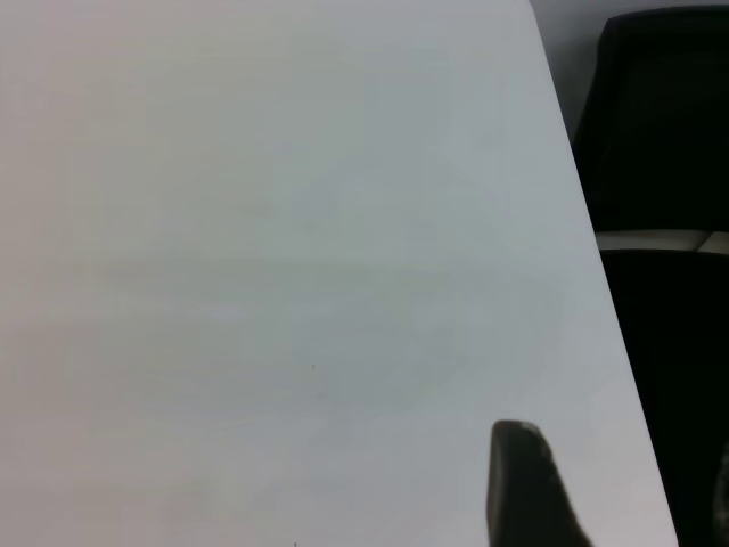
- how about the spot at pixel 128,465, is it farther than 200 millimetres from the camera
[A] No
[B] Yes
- B
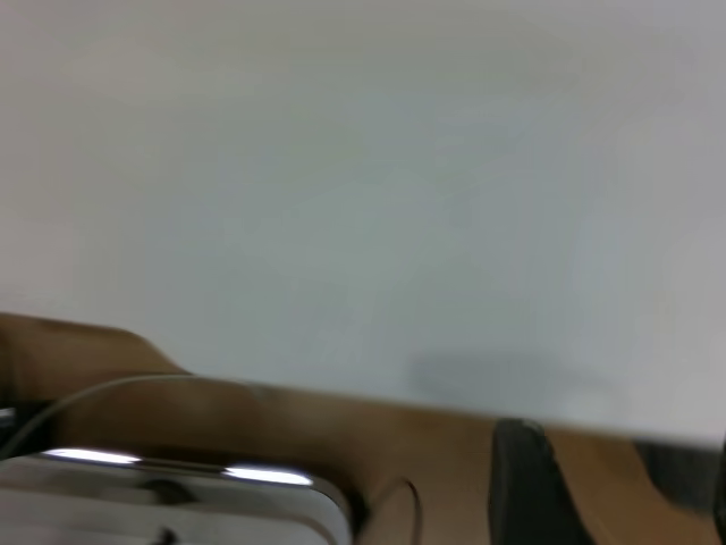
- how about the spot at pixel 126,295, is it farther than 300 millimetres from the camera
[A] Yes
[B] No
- A
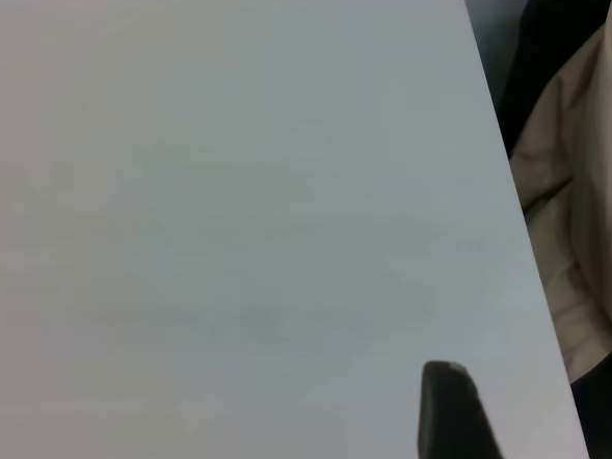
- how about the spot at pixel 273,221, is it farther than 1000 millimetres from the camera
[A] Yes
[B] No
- B
